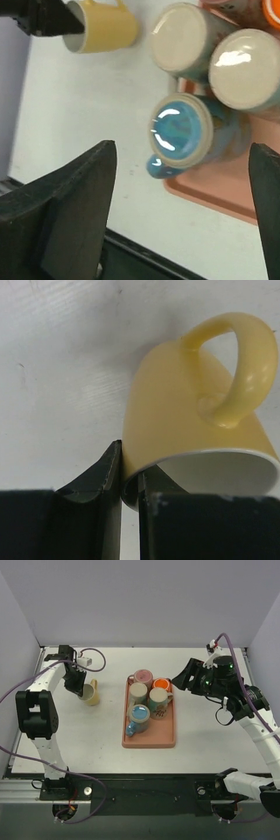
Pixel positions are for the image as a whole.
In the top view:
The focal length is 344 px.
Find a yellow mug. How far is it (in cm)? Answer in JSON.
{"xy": [105, 29], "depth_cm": 53.4}
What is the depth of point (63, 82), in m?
0.696
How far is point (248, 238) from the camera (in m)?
0.454
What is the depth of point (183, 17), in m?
0.352
